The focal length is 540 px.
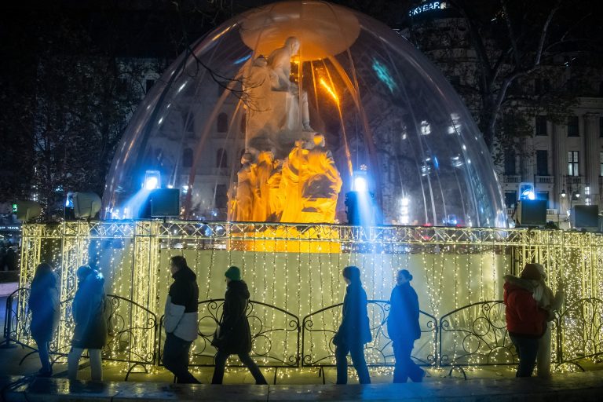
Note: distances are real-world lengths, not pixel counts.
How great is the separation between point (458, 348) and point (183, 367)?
5338 millimetres

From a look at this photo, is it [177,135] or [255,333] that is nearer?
[255,333]

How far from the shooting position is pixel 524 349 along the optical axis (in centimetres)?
677

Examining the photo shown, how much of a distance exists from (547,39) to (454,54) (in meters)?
3.91

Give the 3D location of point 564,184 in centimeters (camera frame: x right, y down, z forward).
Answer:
(2273, -139, 4666)

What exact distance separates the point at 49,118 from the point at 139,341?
55.6 ft

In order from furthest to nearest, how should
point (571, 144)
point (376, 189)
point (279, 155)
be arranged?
1. point (571, 144)
2. point (376, 189)
3. point (279, 155)

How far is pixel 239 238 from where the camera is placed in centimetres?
856

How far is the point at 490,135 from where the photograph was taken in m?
20.1

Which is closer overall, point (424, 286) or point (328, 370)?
point (328, 370)

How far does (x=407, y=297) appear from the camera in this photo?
6852mm

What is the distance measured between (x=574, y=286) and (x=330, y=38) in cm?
884

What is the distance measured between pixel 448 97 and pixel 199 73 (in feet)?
23.1

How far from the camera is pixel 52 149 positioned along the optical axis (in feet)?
75.5

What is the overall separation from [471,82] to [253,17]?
68.2ft

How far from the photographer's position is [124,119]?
964 inches

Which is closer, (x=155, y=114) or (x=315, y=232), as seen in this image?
(x=315, y=232)

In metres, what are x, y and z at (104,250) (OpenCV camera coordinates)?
(-3.95, 0.98, 10.80)

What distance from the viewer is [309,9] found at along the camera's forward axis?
13891 mm

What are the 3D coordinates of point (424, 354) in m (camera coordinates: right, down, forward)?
(2.13, 2.66, 9.38)

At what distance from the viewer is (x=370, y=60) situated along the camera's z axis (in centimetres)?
1598

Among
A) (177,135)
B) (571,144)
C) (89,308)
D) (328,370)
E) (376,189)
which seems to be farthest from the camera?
(571,144)

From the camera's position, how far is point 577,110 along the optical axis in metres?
48.2
